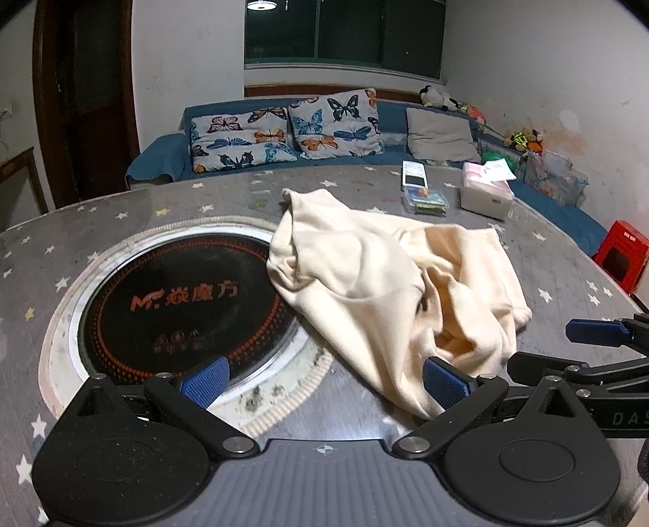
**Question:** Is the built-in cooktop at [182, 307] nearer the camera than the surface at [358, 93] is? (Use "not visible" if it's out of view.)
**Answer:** yep

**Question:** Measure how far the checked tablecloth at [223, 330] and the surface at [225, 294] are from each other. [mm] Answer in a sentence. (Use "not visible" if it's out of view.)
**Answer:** not visible

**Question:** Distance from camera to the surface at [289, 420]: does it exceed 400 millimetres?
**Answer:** nope

